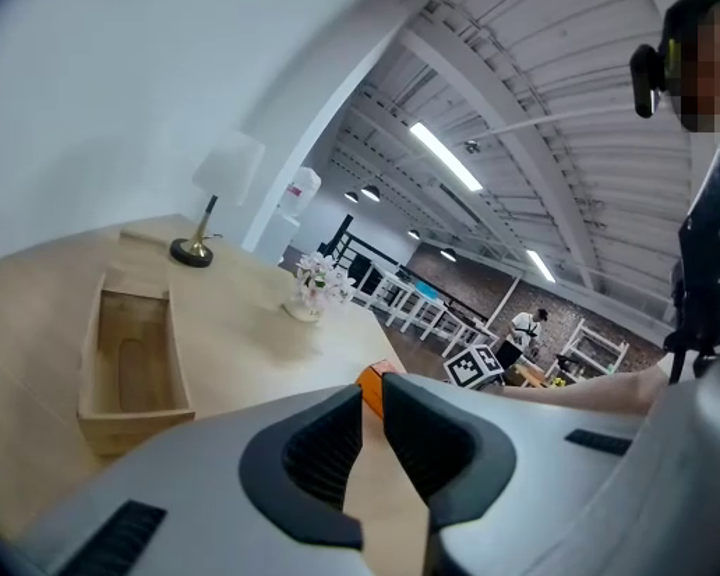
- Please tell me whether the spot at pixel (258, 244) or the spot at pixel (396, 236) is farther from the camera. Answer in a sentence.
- When the spot at pixel (258, 244) and the spot at pixel (396, 236) are compared by camera distance, the farther is the spot at pixel (396, 236).
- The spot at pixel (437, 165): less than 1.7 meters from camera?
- No.
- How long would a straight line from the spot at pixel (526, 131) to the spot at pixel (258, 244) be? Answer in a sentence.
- distance from the spot at pixel (526, 131) to the spot at pixel (258, 244) is roughly 2.73 meters
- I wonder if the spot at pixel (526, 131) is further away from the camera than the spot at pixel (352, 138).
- No.
